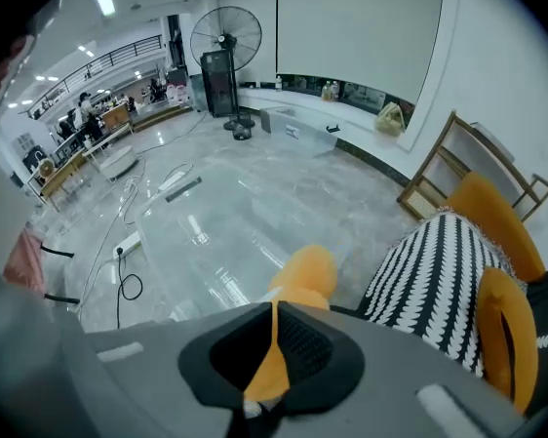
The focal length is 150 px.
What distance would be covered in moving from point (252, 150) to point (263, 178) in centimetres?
44.9

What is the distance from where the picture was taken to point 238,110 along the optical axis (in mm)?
1724

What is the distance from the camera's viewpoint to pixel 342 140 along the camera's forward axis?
1265 mm

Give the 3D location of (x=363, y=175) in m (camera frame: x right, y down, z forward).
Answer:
(0.720, -0.364, 1.071)

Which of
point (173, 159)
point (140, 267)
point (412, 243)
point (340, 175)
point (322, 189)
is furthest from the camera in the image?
point (173, 159)

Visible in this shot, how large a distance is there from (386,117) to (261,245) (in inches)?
47.36

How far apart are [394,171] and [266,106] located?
1770 millimetres

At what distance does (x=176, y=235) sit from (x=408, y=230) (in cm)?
134.1

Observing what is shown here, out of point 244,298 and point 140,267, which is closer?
point 244,298

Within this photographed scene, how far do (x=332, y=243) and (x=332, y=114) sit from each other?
1369 mm

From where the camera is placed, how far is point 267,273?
58.1 centimetres

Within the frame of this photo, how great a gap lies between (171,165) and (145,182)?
0.284 meters

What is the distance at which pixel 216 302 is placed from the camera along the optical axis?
50.2 cm

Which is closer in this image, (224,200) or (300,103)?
(224,200)

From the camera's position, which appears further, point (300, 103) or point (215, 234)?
point (300, 103)

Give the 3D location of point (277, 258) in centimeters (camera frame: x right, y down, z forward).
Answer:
(1.5, 17.2, 61.9)

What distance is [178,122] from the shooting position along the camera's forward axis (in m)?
2.240

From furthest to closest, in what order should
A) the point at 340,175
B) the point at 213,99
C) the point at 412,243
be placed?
the point at 213,99
the point at 340,175
the point at 412,243

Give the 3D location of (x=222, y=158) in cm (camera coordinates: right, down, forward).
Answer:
(-44.2, -52.7, 120.3)

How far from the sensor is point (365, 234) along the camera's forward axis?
2.353 feet

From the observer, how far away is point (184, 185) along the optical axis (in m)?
0.564

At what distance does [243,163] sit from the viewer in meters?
1.141

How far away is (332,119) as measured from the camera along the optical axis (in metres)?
1.223
